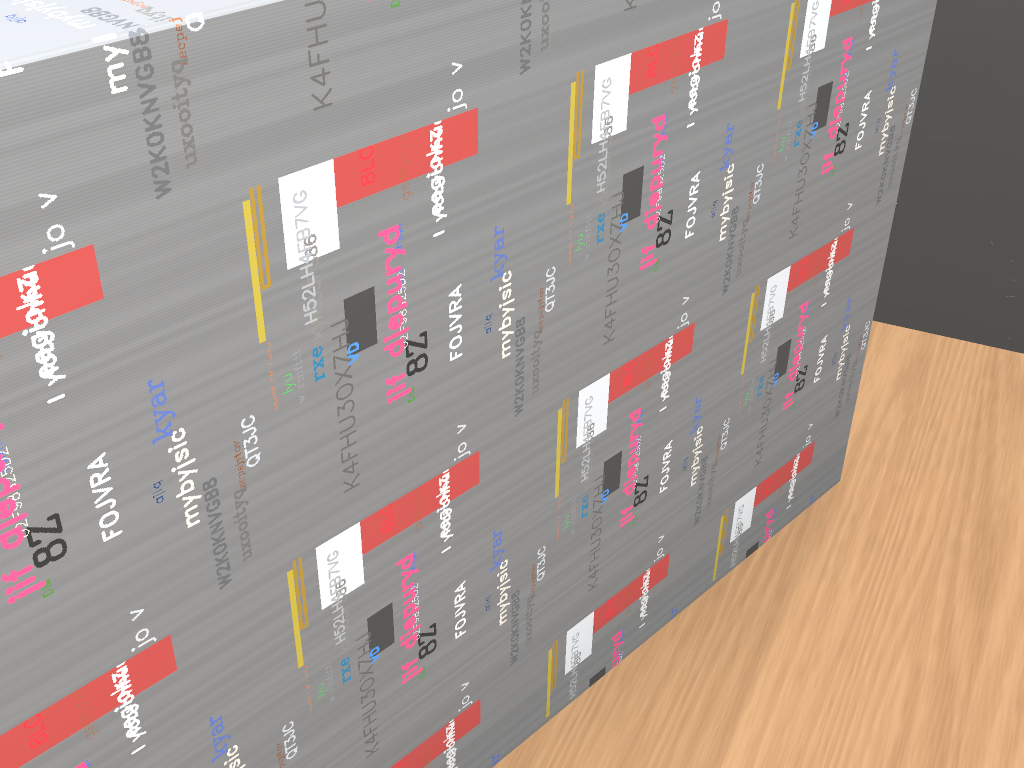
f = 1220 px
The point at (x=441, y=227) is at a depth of 20 centimetres.
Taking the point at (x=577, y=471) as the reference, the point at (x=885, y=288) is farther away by 46 centimetres.
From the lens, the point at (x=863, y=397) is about 42 centimetres away.
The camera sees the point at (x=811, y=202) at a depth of 29 centimetres.
